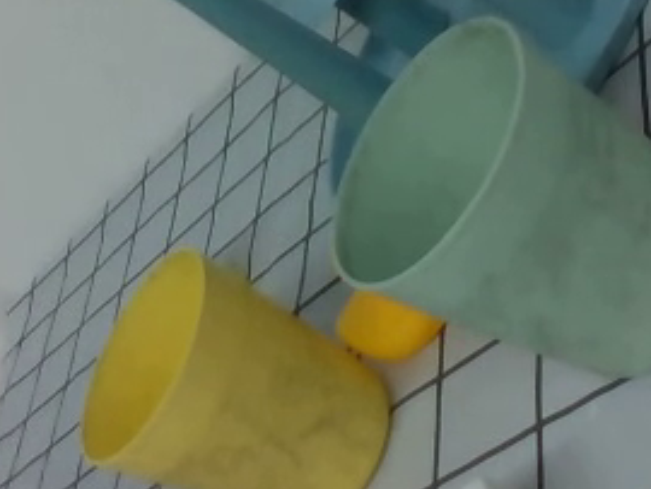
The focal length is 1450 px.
### In this photo, does the spot at (x=442, y=278) lie less than 400 millimeters from the point the shot was taken from?
Yes.

### Is the spot at (x=579, y=369) nearer the camera than the spot at (x=406, y=408) is?
Yes.

### In terms of distance from the camera, by what margin does the spot at (x=145, y=80) exceed the spot at (x=591, y=338)? Give it in mm. Tell me briefly.
Around 426 millimeters deeper.

### What distance is the spot at (x=186, y=222) from the camera at? Give it in mm. Tell me briefly.
Looks like 687 millimeters.

